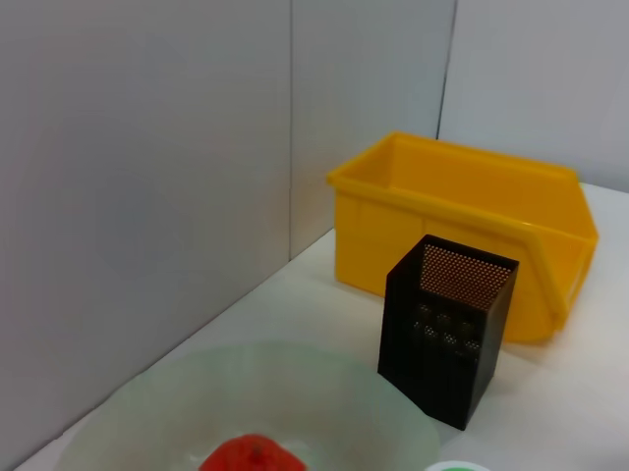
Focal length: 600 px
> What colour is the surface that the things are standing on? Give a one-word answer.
White
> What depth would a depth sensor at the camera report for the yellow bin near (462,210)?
I'd estimate 47.9 cm.
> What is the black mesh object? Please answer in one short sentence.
It looks like a pen holder with nothing sticking out of it.
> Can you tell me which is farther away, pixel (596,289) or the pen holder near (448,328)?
Pixel (596,289) is the more distant one.
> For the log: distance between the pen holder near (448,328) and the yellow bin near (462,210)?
roughly 11.7 cm
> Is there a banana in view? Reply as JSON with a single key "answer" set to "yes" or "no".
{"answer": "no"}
